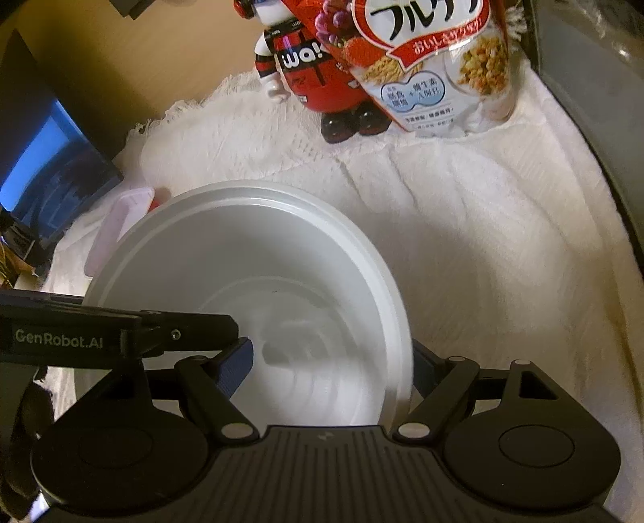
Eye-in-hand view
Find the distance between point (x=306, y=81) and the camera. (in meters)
Estimated at 0.255m.
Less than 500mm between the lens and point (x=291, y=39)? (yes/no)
yes
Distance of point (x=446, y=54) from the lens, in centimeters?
Depth: 19.4cm.
